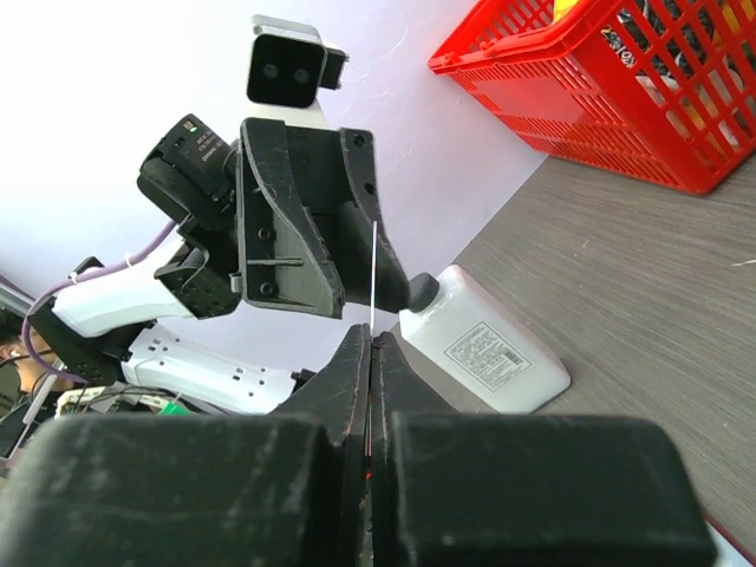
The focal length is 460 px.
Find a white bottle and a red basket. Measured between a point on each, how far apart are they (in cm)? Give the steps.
White bottle: pixel (455, 321), depth ≈ 39.4 cm
Red basket: pixel (663, 115), depth ≈ 40.0 cm
Gap across the image ≈ 25.7 cm
Depth gap = 40.0 − 39.4 = 0.6 cm
Distance = √(gap across the image² + depth gap²) = √(25.7² + 0.6²) = 25.7 cm
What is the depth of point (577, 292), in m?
0.511
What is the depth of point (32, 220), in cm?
70.8
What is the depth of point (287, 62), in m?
0.262
